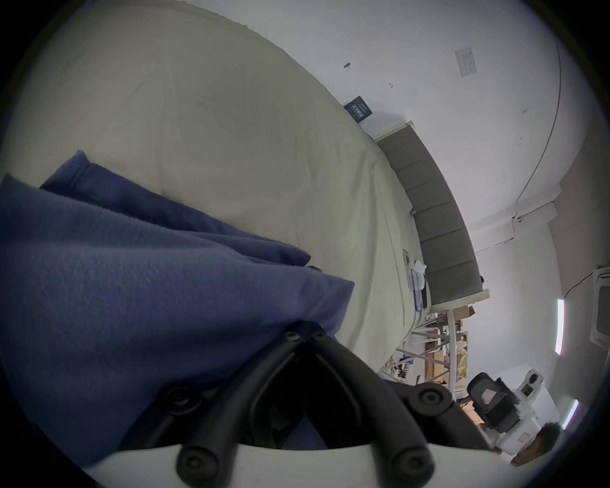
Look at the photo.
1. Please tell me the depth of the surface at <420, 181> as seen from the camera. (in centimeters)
around 90.6 centimetres
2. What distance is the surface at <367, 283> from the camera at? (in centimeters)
around 29.7 centimetres
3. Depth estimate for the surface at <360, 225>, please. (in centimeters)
around 34.4 centimetres
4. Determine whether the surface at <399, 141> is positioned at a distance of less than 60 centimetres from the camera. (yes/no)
no
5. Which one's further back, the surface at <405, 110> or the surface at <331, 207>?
the surface at <405, 110>
